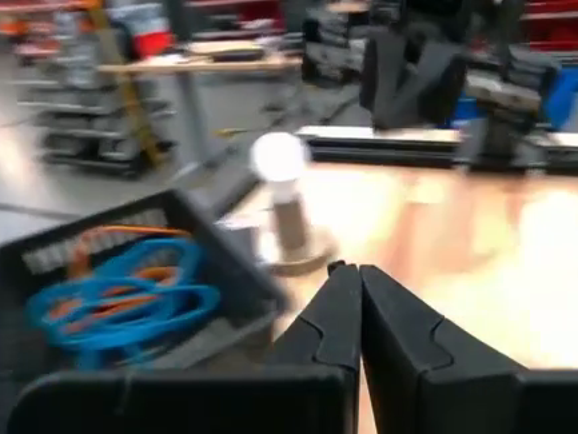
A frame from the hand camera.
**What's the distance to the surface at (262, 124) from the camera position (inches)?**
131.2 inches.

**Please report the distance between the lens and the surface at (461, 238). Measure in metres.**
It's about 0.512 metres away.

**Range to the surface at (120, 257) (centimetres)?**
About 28.1 centimetres from the camera.

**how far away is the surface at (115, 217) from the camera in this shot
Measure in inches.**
Somewhere near 11.4 inches.

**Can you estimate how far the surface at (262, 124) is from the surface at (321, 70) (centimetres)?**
It comes to 306.2 centimetres.

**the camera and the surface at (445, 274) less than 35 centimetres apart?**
No

